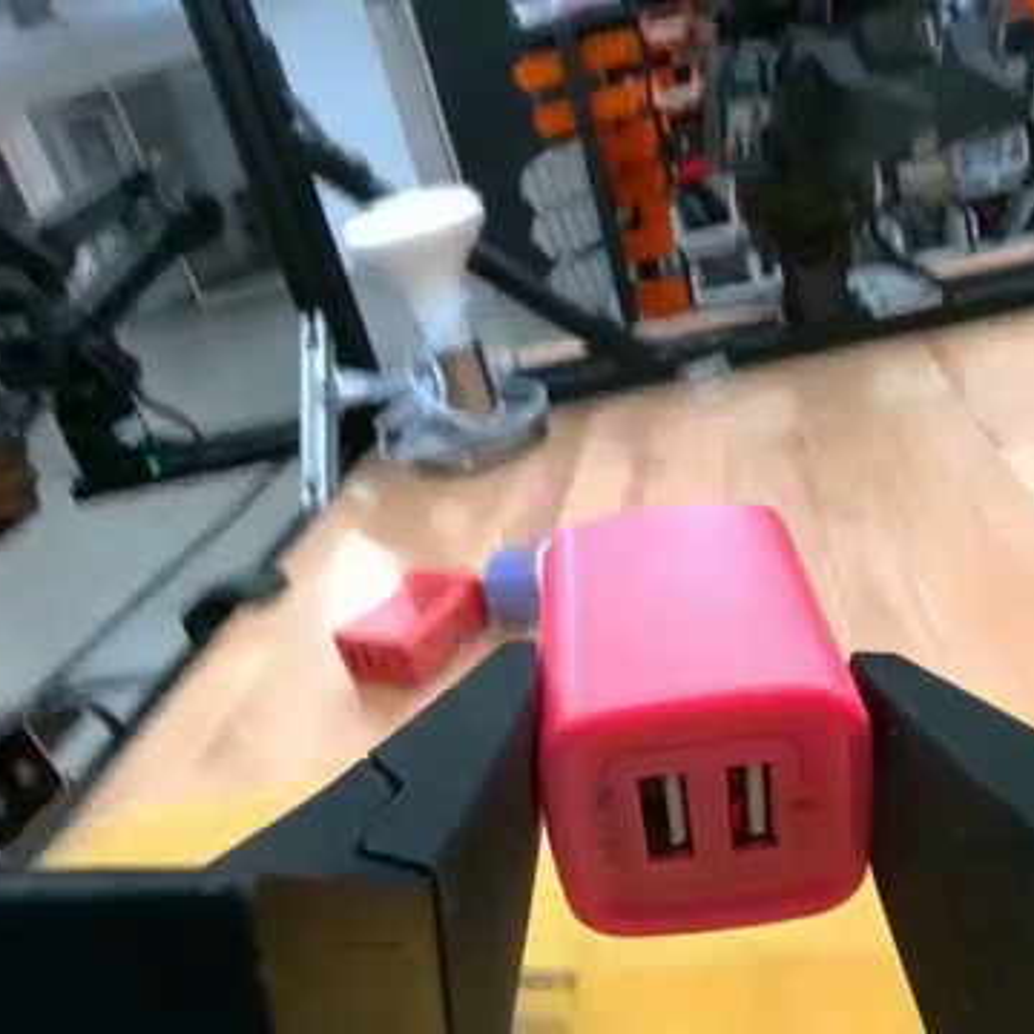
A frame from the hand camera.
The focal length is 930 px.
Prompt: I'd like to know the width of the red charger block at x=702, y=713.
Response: Around 1.1 in across.

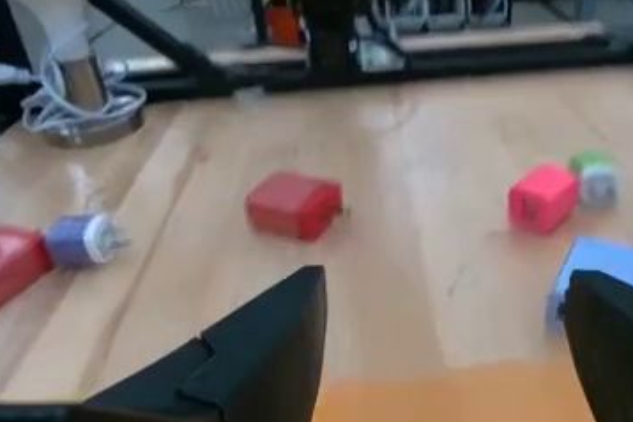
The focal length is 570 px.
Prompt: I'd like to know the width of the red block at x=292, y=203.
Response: Around 2.5 in across.

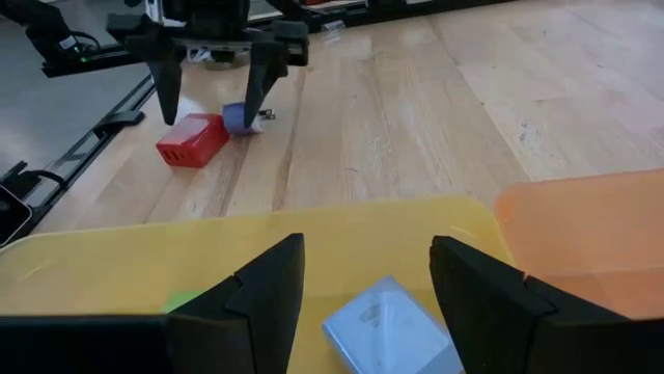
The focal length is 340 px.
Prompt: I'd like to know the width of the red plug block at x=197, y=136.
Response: Around 2.7 in across.

